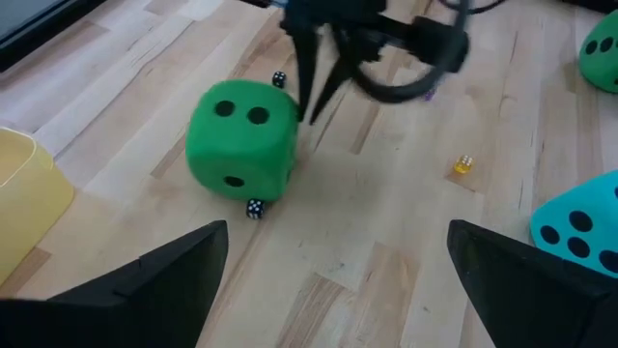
<question>Trimming the image upward from its lower edge, which of the bright green die located at (x=243, y=127) or the teal die located at (x=574, y=225) is the last to be trimmed off?</question>
<answer>the bright green die</answer>
<question>After a quarter turn counterclockwise, is the bright green die located at (x=243, y=127) below or above the teal die located at (x=574, y=225)?</question>
<answer>below</answer>
<question>Which way should I slide the crop box to centre the teal die located at (x=574, y=225), right or left?</question>
<answer>right</answer>
<question>If the bright green die located at (x=243, y=127) is the target, is a rightward correction in the camera view the wrong move?</question>
<answer>yes</answer>
